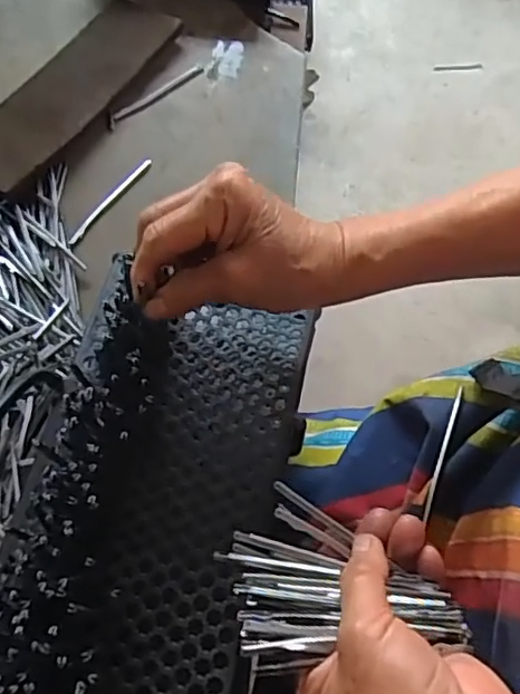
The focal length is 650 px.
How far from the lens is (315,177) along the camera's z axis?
1186mm

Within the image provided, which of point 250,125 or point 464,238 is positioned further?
point 250,125

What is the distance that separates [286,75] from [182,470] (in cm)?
38.5

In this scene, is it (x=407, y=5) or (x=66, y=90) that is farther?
(x=407, y=5)

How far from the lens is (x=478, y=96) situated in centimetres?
129.8

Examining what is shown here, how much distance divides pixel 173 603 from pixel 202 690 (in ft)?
0.15

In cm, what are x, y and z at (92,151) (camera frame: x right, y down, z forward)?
(-15.2, -17.7, 57.5)

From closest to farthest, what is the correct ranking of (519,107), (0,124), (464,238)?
(464,238), (0,124), (519,107)

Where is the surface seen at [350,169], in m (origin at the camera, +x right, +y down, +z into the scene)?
(0.173, -0.339, 1.218)

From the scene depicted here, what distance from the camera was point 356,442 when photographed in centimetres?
47.0

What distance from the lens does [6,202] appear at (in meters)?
0.54

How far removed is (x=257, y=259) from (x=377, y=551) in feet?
0.52

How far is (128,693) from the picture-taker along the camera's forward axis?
0.35m

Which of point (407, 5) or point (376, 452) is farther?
point (407, 5)

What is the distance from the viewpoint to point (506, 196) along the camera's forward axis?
340 millimetres

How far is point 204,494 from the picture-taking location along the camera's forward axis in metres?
0.48

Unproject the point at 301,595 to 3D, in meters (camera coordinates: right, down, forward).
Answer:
(0.021, 0.123, 0.330)

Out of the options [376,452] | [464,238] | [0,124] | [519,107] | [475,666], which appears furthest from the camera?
[519,107]

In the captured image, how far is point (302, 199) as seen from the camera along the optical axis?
3.835 ft

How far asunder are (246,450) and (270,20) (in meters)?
0.45

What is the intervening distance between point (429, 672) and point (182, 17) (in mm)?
602

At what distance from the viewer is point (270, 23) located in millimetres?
655

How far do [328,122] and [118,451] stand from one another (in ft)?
3.12
